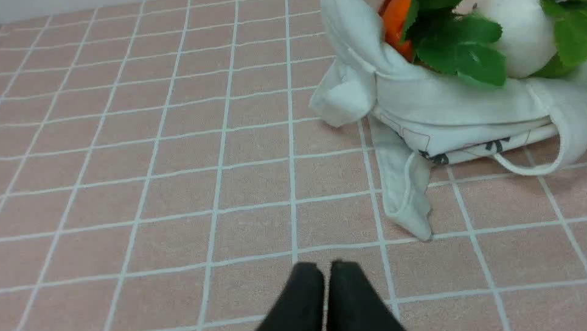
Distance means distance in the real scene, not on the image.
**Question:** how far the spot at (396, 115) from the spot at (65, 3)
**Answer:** It's about 15.2 inches.

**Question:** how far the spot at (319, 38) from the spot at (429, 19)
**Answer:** It's about 7.2 inches.

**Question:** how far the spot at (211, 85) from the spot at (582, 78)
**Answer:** It's about 9.9 inches.

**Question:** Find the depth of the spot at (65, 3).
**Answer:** 21.0 inches, roughly.

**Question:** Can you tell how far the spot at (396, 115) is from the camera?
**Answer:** Roughly 11.5 inches.

